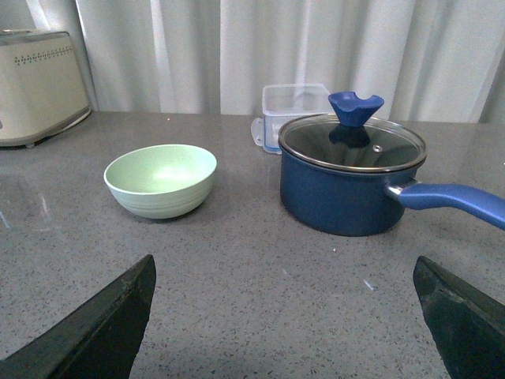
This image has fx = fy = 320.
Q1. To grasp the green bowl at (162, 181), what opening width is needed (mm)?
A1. My estimate is 119 mm.

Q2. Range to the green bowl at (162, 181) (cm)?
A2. It's roughly 42.8 cm from the lens.

